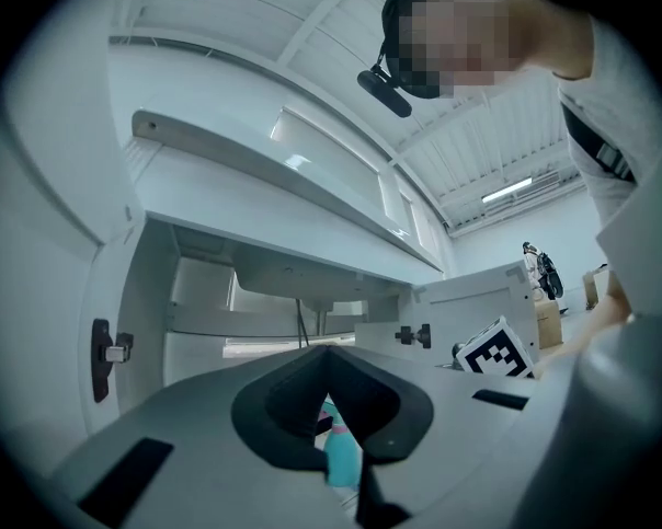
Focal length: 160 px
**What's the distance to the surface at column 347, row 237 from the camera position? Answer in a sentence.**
The z-distance from the camera to the surface at column 347, row 237 is 28.5cm.

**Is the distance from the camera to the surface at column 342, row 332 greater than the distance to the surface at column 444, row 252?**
No

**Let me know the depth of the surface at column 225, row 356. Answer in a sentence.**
In camera coordinates, the surface at column 225, row 356 has a depth of 47.7cm.

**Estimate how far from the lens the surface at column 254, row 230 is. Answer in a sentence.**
The z-distance from the camera to the surface at column 254, row 230 is 18.1cm.

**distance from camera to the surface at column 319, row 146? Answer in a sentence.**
The distance between the lens and the surface at column 319, row 146 is 148.1cm.

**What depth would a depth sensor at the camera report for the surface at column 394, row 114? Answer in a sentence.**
From the look of it, the surface at column 394, row 114 is 161.1cm from the camera.

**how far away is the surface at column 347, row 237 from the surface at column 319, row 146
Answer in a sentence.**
The surface at column 347, row 237 lies at a distance from the surface at column 319, row 146 of about 167.9cm.

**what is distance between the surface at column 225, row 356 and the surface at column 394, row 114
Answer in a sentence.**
The 3D distance between the surface at column 225, row 356 and the surface at column 394, row 114 comes to 279.2cm.

